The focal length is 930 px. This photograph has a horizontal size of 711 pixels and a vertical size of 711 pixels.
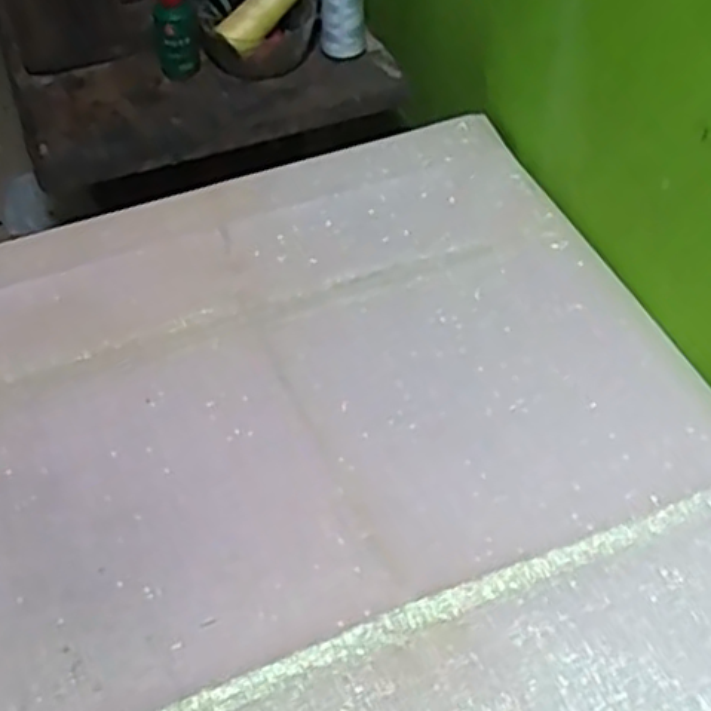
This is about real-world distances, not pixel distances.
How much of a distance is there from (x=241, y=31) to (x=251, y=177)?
20.2 cm

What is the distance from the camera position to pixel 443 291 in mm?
774

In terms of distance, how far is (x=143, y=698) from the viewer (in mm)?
564

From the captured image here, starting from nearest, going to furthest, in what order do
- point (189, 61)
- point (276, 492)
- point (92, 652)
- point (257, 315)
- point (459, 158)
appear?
1. point (92, 652)
2. point (276, 492)
3. point (257, 315)
4. point (459, 158)
5. point (189, 61)

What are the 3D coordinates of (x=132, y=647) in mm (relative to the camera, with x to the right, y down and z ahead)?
(-137, 179, 580)

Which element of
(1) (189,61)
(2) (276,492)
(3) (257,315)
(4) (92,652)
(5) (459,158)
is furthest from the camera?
(1) (189,61)

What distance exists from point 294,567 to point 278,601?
2.5 centimetres

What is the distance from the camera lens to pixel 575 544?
625 millimetres

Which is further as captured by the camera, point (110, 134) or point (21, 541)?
point (110, 134)

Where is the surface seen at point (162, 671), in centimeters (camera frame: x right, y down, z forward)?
(-11.7, 19.1, 57.4)

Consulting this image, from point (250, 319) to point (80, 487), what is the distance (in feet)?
0.630

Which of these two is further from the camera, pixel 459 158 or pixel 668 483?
pixel 459 158

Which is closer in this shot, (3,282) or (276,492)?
(276,492)

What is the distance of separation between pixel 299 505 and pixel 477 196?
34.3 centimetres

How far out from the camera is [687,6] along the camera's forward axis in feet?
2.035

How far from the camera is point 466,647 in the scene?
23.00 inches

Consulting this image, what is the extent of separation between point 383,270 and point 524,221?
0.135 metres

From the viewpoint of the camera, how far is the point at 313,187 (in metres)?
0.836

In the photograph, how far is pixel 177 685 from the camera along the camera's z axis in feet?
1.870

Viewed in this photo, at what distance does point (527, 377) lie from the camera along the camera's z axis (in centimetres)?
71.6

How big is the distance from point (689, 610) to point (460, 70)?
1.886 ft

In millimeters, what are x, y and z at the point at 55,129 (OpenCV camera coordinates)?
(-312, -235, 938)

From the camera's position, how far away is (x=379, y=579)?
60.9 centimetres
